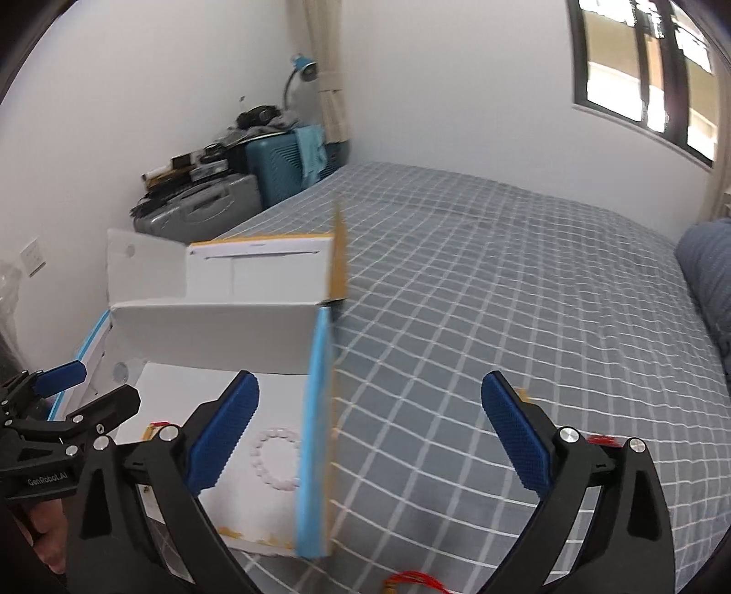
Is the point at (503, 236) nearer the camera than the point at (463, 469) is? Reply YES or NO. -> NO.
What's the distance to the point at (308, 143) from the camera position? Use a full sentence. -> In this image, the depth of the point at (308, 143) is roughly 1.004 m.
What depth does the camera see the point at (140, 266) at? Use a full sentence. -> Looking through the camera, the point at (140, 266) is about 0.348 m away.
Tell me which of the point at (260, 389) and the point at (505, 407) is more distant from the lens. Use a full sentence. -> Of the point at (260, 389) and the point at (505, 407), the more remote from the camera is the point at (260, 389).
